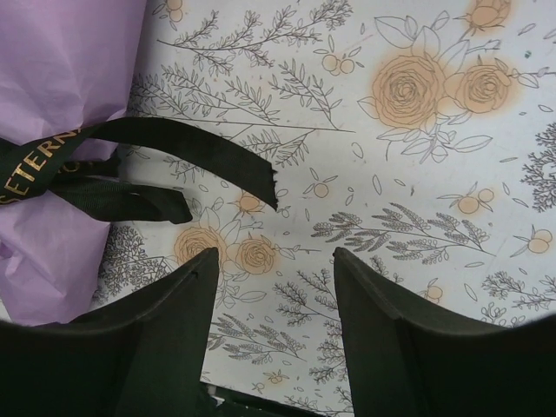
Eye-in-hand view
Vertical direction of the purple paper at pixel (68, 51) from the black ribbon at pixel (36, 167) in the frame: up
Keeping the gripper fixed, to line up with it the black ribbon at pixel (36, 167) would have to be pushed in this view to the right.
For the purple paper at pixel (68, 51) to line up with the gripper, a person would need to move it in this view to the right.
